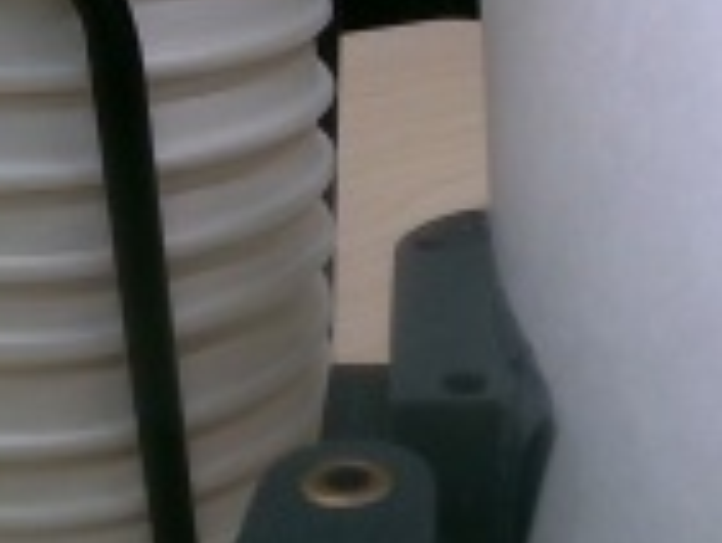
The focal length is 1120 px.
(1) Estimate the distance from the camera to the spot at pixel column 130, row 299. Roughly is fine.
Solution: 0.15 m.
(2) What's the range from the camera to the spot at pixel column 58, row 397? Roughly is fine.
Solution: 0.16 m.
(3) The spot at pixel column 120, row 437 — depth? Roughly is fine.
Solution: 0.16 m.
(4) Estimate depth: the spot at pixel column 151, row 12. Roughly is fine.
Solution: 0.14 m.
(5) Which has more distance from the camera: the spot at pixel column 663, row 289 or the spot at pixel column 69, row 407?
Solution: The spot at pixel column 69, row 407.
(6) So how far away from us is the spot at pixel column 555, row 274 in this picture? Roughly is fine.
Solution: 0.09 m.
(7) If you stretched a string from the spot at pixel column 58, row 397 straight to the spot at pixel column 555, row 274, how long would it be? Roughly is fine.
Solution: 0.09 m.
